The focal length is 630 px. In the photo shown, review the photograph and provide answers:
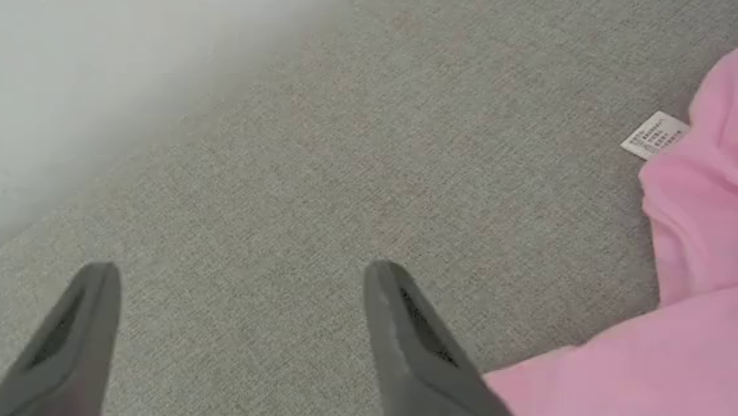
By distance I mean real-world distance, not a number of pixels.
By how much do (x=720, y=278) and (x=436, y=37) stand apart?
19.7cm

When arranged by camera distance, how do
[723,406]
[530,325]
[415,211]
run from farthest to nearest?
[415,211]
[530,325]
[723,406]

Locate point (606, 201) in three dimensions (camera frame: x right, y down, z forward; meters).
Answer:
(0.103, -0.003, 0.296)

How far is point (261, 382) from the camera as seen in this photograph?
0.888 ft

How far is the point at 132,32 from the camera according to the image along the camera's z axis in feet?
1.303

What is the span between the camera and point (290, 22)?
489 mm

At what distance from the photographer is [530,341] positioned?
0.871 ft

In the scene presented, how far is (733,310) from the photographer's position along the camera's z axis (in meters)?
0.235

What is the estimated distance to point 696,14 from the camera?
35.1 centimetres

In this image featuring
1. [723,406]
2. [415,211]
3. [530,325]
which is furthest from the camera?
[415,211]

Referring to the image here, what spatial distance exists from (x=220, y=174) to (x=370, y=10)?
14.9 cm

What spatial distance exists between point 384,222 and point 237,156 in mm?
98

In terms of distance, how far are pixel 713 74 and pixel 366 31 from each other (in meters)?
0.187

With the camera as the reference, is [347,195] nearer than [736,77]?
No

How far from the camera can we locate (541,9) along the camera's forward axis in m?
0.373

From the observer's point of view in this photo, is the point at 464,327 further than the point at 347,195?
No

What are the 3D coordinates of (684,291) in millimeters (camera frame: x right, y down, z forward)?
(118, 31, 258)

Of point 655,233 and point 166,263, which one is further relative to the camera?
point 166,263

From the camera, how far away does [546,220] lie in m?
0.294

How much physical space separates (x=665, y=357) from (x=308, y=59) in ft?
0.823

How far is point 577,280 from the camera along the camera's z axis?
0.909 ft

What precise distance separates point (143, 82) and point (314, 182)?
0.187 metres

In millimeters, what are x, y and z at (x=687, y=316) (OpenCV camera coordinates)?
(109, 38, 236)
